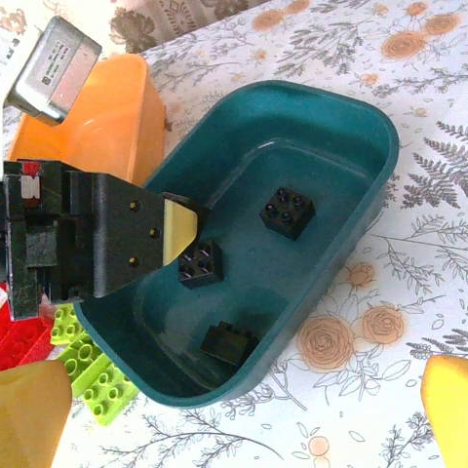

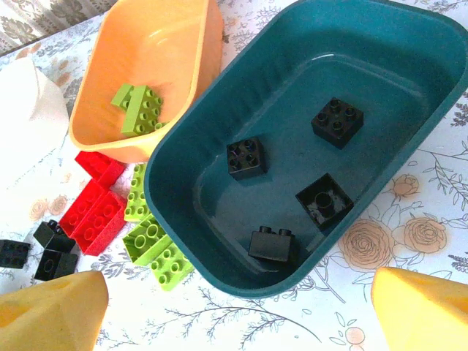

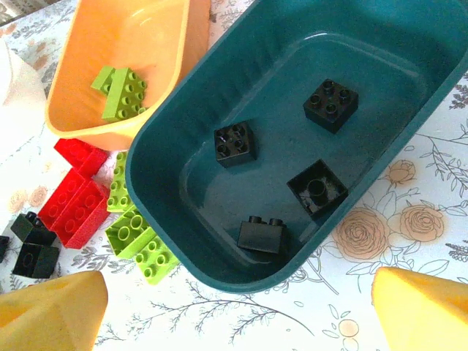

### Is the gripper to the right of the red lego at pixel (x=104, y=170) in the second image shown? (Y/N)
Y

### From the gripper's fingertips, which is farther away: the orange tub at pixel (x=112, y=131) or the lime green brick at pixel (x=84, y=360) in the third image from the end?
orange tub

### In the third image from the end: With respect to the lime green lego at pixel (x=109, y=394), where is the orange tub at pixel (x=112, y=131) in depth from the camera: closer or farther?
farther

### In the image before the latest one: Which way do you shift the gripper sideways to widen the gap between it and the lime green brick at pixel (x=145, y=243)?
right

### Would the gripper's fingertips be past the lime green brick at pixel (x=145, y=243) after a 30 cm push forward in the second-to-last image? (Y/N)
Y

